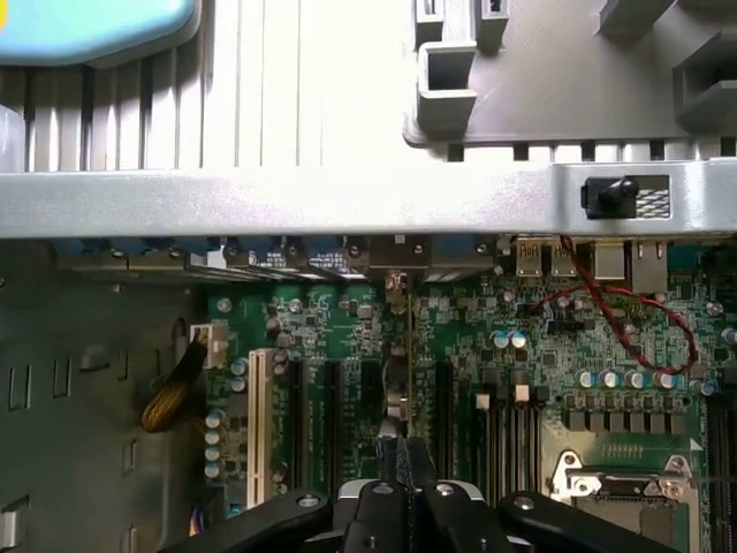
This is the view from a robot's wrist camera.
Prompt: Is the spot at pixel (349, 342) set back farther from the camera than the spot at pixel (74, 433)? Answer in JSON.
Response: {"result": true}

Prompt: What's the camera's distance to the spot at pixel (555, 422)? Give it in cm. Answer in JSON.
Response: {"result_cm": 24.6}

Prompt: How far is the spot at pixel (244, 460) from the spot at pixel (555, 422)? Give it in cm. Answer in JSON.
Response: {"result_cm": 17.5}

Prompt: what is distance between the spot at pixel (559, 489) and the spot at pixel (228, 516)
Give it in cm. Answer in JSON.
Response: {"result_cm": 18.2}

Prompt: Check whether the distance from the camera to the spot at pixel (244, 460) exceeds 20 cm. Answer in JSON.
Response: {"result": true}

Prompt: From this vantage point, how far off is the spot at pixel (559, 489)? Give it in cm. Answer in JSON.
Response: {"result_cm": 24.2}

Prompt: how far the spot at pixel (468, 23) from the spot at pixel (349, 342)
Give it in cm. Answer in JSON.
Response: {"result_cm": 20.4}

